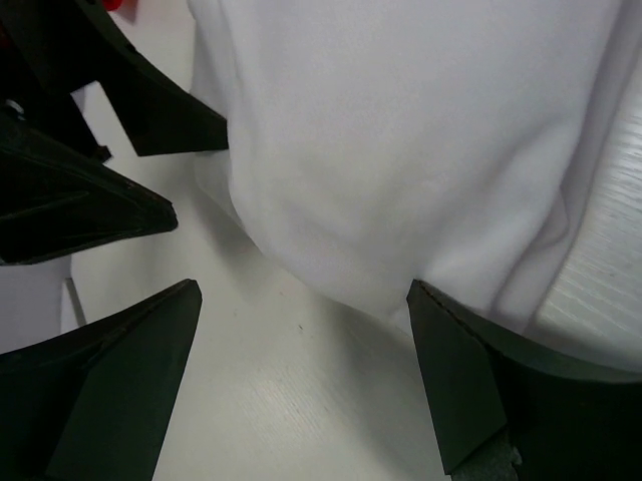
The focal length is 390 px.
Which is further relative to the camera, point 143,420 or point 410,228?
point 410,228

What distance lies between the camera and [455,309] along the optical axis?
0.363 ft

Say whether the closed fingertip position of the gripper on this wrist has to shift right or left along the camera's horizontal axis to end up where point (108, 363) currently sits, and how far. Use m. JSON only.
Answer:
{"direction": "left", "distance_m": 0.040}

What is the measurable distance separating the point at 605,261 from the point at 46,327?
0.932 meters

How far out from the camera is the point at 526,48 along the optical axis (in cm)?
10.7

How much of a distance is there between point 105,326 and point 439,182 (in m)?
0.101

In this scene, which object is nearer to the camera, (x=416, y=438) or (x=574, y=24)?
(x=574, y=24)

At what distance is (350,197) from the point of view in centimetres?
14.4

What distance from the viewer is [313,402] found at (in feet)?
0.666

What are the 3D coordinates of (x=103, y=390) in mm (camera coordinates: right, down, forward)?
(-47, 31, 83)

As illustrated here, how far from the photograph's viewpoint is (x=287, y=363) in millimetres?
220

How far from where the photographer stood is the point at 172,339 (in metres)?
0.120

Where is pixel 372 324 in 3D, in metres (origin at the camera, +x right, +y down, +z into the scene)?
(0.022, 0.034, 0.172)

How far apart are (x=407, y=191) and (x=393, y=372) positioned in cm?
7.8

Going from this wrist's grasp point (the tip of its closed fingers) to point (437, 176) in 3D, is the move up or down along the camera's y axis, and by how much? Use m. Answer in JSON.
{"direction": "up", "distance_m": 0.038}

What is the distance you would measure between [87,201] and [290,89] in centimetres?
10.1

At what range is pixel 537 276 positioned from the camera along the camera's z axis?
118 mm

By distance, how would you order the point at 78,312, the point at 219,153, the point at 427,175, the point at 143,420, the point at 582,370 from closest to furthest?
the point at 582,370, the point at 143,420, the point at 427,175, the point at 219,153, the point at 78,312

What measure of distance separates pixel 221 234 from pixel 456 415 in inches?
8.20

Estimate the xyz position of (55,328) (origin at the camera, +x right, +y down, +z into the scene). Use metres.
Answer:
(-0.540, 0.166, 0.789)

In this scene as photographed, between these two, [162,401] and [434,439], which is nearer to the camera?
[162,401]

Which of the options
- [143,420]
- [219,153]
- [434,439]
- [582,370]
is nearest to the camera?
[582,370]

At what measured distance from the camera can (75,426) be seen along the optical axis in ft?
0.242

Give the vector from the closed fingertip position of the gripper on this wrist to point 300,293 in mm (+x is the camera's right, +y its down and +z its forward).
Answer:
(-5, 8, 59)

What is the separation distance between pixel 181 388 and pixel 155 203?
8.67 inches

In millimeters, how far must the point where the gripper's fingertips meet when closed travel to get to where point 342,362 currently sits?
56

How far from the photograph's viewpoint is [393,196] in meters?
0.133
